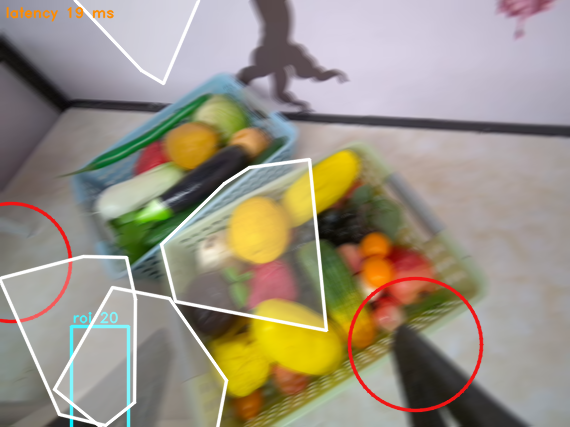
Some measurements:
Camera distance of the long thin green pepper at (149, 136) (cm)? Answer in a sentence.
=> The depth is 37.2cm.
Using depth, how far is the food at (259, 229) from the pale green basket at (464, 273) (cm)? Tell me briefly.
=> Approximately 20.8cm.
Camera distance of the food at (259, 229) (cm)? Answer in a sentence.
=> The depth is 25.3cm.
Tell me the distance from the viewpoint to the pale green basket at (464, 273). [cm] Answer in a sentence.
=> The camera is 24.0cm from the pale green basket at (464, 273).
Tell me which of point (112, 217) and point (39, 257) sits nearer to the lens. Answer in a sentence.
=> The closer one is point (112, 217).
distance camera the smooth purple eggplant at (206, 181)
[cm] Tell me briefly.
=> 30.5cm from the camera.
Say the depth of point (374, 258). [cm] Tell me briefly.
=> 27.2cm, roughly.
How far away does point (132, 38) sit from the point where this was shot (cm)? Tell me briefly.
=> Estimated at 43.2cm.
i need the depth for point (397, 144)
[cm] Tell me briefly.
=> Roughly 40.2cm.
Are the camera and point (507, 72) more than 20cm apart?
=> Yes.
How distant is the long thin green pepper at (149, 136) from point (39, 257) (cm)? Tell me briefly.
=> Roughly 28.3cm in a straight line.
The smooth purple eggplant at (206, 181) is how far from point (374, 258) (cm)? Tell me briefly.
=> Around 22.2cm, point to point.
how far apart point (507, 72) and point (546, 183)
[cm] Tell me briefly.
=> Best guess: 16.2cm.
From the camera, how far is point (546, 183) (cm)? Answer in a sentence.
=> I'd say 34.2cm.
